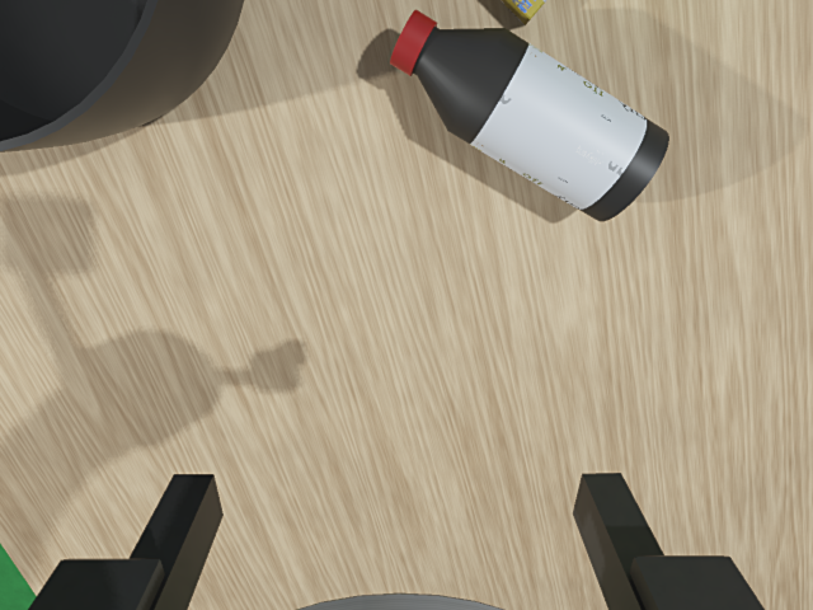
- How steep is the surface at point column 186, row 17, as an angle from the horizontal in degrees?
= 89
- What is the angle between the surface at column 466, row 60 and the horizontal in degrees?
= 31
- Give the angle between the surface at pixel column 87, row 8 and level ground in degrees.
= 0
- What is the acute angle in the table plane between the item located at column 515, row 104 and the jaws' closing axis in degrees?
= 29
